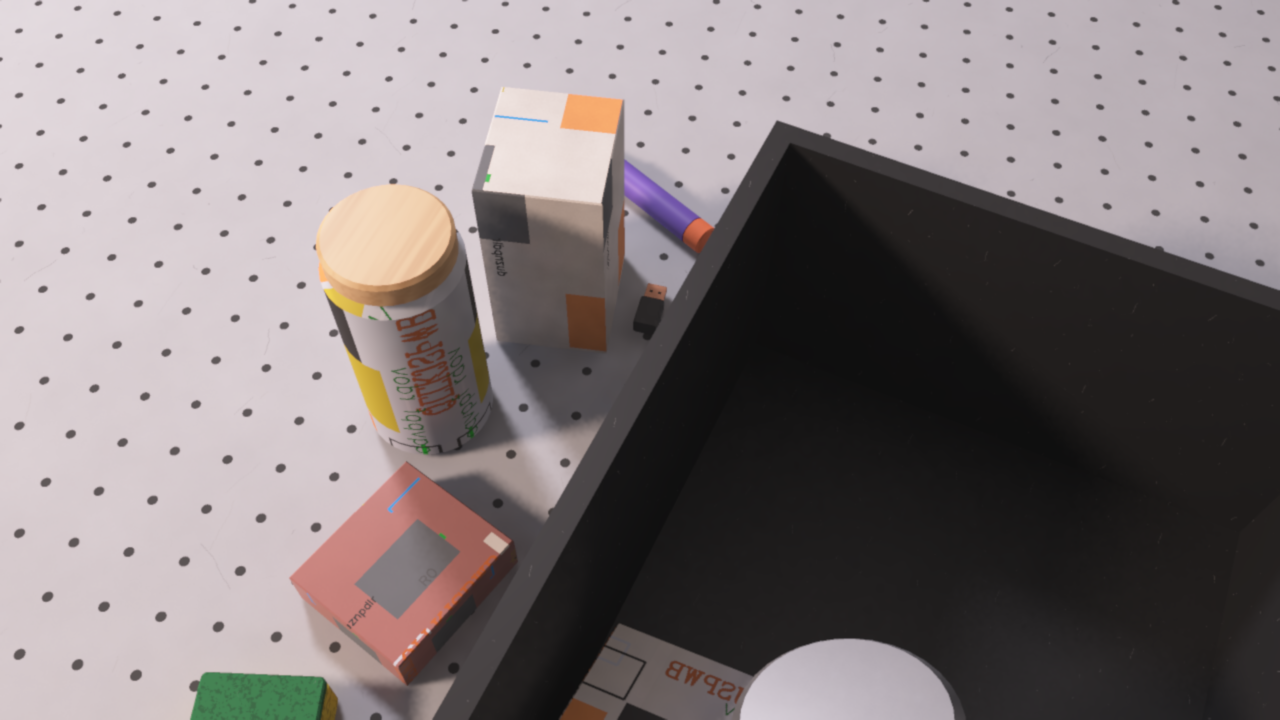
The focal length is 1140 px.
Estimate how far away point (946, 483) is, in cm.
62.0
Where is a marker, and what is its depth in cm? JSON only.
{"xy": [666, 209], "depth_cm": 70.8}
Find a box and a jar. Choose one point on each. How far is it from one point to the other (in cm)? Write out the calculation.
Box: pixel (405, 571), depth ≈ 56.3 cm
Jar: pixel (407, 316), depth ≈ 51.9 cm
Offset across the image ≈ 12.5 cm
Depth offset = 56.3 − 51.9 = 4.4 cm
Distance = √(offset across the image² + depth offset²) = √(12.5² + 4.4²) = 13.3 cm
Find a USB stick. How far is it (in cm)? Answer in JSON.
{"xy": [650, 309], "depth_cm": 67.4}
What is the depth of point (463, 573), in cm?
56.3
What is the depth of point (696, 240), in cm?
69.8
